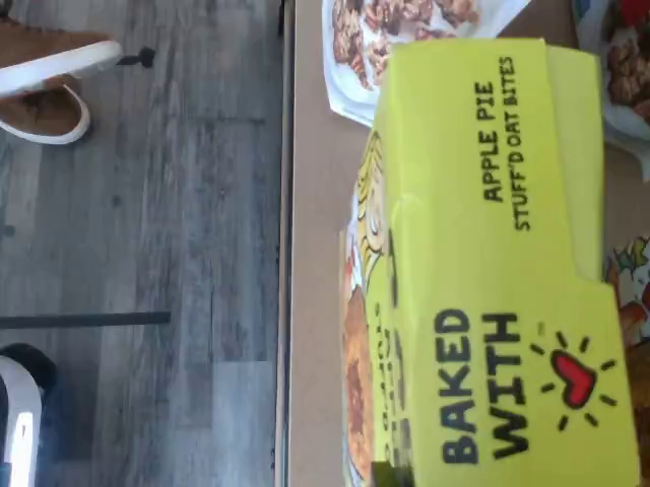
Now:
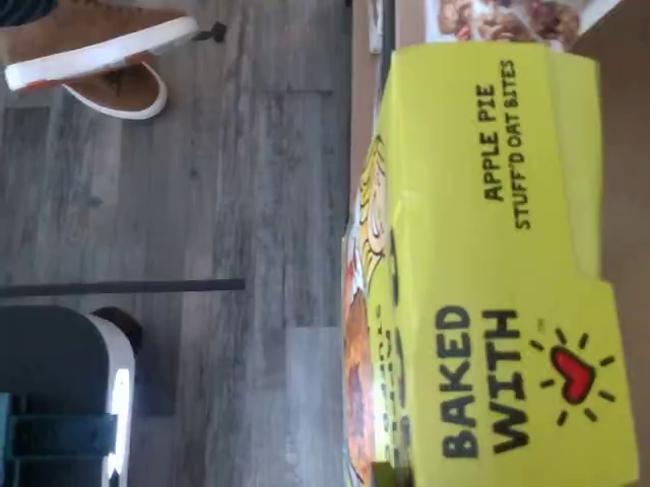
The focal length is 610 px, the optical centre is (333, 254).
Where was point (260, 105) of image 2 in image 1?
[189, 131]
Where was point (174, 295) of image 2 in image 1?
[92, 330]
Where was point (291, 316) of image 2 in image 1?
[220, 350]
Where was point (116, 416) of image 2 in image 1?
[11, 465]
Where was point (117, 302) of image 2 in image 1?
[29, 338]
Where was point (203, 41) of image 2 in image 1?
[130, 65]
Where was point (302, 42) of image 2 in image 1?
[233, 70]
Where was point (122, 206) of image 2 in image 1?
[38, 235]
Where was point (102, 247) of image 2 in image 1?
[14, 278]
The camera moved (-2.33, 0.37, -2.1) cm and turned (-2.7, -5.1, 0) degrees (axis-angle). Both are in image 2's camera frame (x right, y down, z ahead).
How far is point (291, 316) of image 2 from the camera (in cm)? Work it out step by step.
In image 1: (220, 350)
Lens distortion: small
With the camera's turn undone = (220, 350) rotated by (2.7, 5.1, 0) degrees = (276, 320)
Shift in x = 276 - 291 = -15 px
Pixels from centre = 276 - 333 = -57 px
Depth = (focal length * move right - pixels from centre * move ahead) / shift = (610 * (-2.33) - (-57) * (-2.1)) / (-15) = (-1421.3 - 119.7) / (-15) = -1541 / (-15) = 102.7 cm
